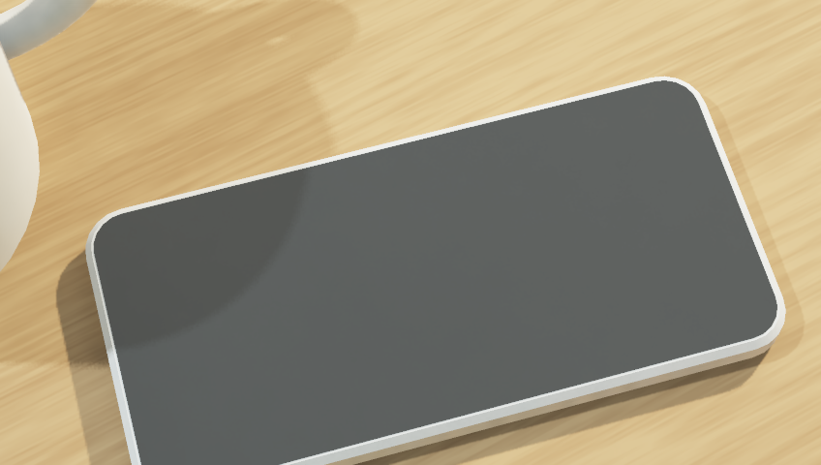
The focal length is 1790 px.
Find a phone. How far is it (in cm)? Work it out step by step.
Pixel: (433, 284)
Opposite edges: (110, 367), (747, 210)
Span in the image = √((747 − 110)² + (367 − 210)²) = 656 px
Real span ≈ 14.1 cm
Distance from the camera = focal length × real span / span in the image = 1790 × 14.1 / 656 = 38.5 cm
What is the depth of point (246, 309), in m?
0.38
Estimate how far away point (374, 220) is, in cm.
38.9
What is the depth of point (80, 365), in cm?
38.4
